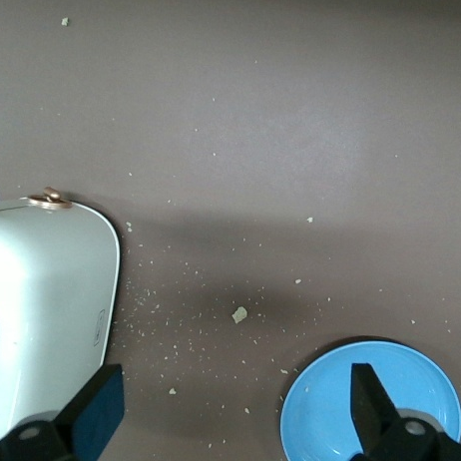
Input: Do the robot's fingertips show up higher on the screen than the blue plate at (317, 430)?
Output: Yes.
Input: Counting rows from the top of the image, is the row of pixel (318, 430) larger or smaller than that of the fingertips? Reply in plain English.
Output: The row number is larger for pixel (318, 430).
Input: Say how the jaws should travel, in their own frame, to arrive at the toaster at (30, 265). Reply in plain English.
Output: The TCP reaches the toaster at (30, 265) after a tool-frame translation of 6.1 inches left, 0.9 inches up and 4.4 inches forward.
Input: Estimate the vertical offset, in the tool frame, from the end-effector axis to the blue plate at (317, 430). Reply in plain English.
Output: The up/down move of the end effector in its own frame that lines it up with the blue plate at (317, 430) is 7.7 inches down.
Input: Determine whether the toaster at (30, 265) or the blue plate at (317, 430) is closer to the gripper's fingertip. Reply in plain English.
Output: Of the toaster at (30, 265) and the blue plate at (317, 430), the fingers are closer to the toaster.
